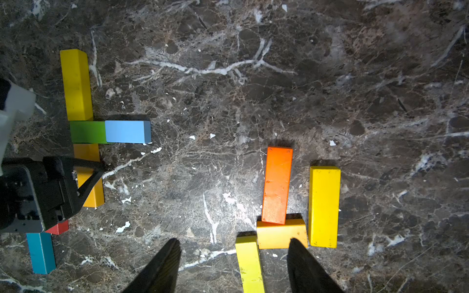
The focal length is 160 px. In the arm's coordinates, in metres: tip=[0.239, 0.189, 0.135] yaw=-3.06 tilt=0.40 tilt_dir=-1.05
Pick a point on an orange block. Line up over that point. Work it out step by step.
Orange block: pixel (276, 186)
Going straight down, the gripper lands at: (250, 180)
Offset right in the image ≈ 0.032 m
Offset up in the image ≈ -0.002 m
Image right, in the arm's axes = (cos(yaw), sin(yaw)) = (cos(-3.06), sin(-3.06)) = (-0.997, -0.082)
Image up, in the arm's axes = (-sin(yaw), cos(yaw)) = (0.082, -0.997)
Move = offset right * image right + offset up * image up = 0.032 * (-0.997, -0.082) + (-0.002) * (0.082, -0.997) = (-0.032, -0.001) m
Goal = tip + move = (0.239, 0.189) + (-0.032, -0.001) = (0.207, 0.188) m
Distance to move = sqrt((-0.032)^2 + (-0.001)^2) = 0.032 m
Lined up before the move (within 0.02 m)? 0.032 >= 0.02, so no
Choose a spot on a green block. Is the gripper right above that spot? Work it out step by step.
Green block: pixel (87, 131)
Going straight down, the gripper lands at: (250, 180)
Offset right in the image ≈ -0.233 m
Offset up in the image ≈ 0.060 m
Image right, in the arm's axes = (cos(yaw), sin(yaw)) = (cos(-3.06), sin(-3.06)) = (-0.997, -0.082)
Image up, in the arm's axes = (-sin(yaw), cos(yaw)) = (0.082, -0.997)
Move = offset right * image right + offset up * image up = -0.233 * (-0.997, -0.082) + 0.060 * (0.082, -0.997) = (0.237, -0.041) m
Goal = tip + move = (0.239, 0.189) + (0.237, -0.041) = (0.476, 0.148) m
Distance to move = sqrt(0.237^2 + (-0.041)^2) = 0.241 m
Lined up (within 0.02 m)? 0.241 >= 0.02, so no
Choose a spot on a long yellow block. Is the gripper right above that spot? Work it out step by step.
Long yellow block: pixel (246, 242)
Going straight down, the gripper lands at: (250, 180)
Offset right in the image ≈ -0.003 m
Offset up in the image ≈ -0.075 m
Image right, in the arm's axes = (cos(yaw), sin(yaw)) = (cos(-3.06), sin(-3.06)) = (-0.997, -0.082)
Image up, in the arm's axes = (-sin(yaw), cos(yaw)) = (0.082, -0.997)
Move = offset right * image right + offset up * image up = -0.003 * (-0.997, -0.082) + (-0.075) * (0.082, -0.997) = (-0.003, 0.075) m
Goal = tip + move = (0.239, 0.189) + (-0.003, 0.075) = (0.236, 0.264) m
Distance to move = sqrt((-0.003)^2 + 0.075^2) = 0.075 m
Lined up (within 0.02 m)? 0.075 >= 0.02, so no
